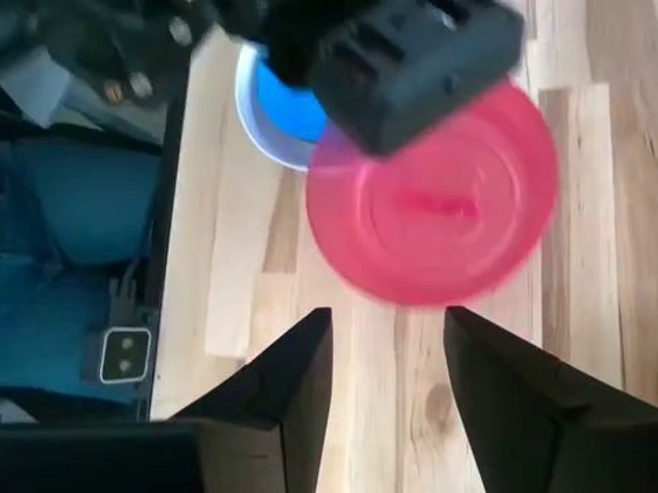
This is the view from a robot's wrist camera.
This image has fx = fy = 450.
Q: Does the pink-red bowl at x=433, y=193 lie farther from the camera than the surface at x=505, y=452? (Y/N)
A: Y
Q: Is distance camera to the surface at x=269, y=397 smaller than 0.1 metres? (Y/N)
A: Y
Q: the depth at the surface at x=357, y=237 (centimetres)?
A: 24.5
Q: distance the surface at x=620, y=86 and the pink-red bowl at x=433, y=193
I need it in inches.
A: 6.4
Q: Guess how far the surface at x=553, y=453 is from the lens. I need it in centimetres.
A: 5.9
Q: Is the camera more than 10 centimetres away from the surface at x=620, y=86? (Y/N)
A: Y
